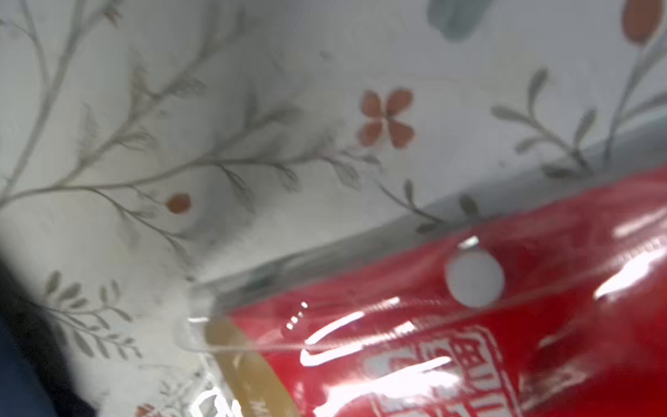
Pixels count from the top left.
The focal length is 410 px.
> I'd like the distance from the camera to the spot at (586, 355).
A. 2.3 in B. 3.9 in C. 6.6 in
B
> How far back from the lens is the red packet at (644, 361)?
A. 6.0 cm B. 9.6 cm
B
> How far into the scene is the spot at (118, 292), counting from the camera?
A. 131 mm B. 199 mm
A
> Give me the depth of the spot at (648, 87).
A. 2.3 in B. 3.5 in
B
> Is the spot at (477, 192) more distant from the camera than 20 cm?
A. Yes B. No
B
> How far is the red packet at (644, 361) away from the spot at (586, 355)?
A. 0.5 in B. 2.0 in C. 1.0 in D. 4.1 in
A
